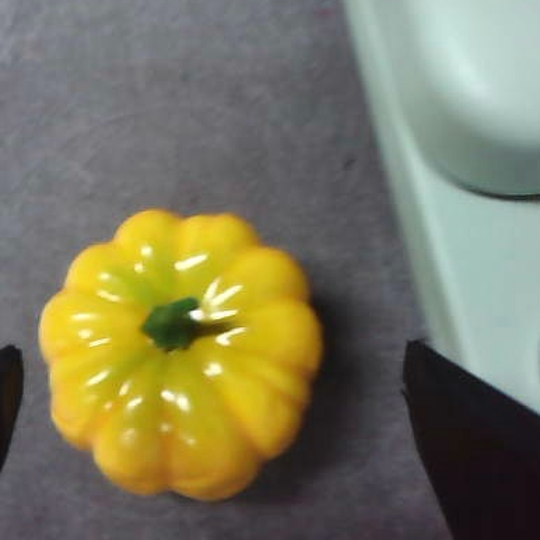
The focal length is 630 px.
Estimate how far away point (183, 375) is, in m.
0.16
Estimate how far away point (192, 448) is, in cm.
15.1
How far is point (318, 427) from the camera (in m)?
0.20
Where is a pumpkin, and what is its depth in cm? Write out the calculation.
Position in the image: (181, 349)
Edge pixels: (78, 255), (285, 448)
Size in the image = √((285 - 78)² + (448 - 255)²) = 283 px
Real size ≈ 7.6 cm
Depth = focal length · real size / size in the image = 630 · 7.6 / 283 = 16.9 cm
